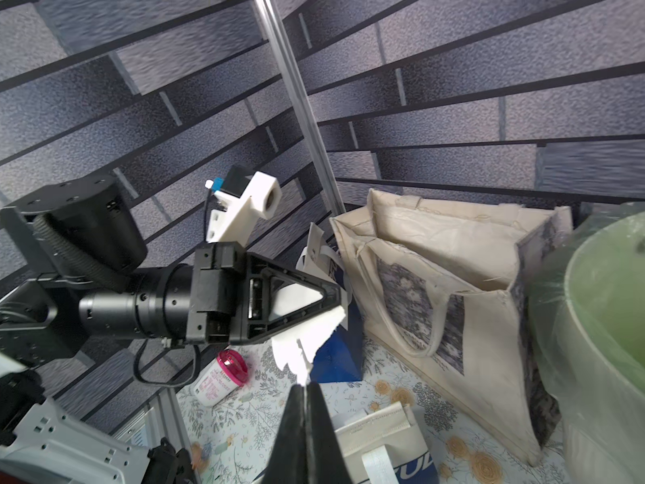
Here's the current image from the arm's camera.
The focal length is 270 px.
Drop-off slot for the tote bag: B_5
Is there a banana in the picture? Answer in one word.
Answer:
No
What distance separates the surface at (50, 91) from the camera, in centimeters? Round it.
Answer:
47 cm or so.
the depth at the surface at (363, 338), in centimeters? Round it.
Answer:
About 65 cm from the camera.
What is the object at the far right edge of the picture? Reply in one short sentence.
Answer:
It is a bin lined with a pale green plastic bag.
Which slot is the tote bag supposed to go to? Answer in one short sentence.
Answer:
The tote bag should go to slot B_5.
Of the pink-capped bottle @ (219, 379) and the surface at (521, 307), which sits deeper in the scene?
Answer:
My answer is the pink-capped bottle @ (219, 379).
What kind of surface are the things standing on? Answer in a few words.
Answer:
A floral-patterned surface
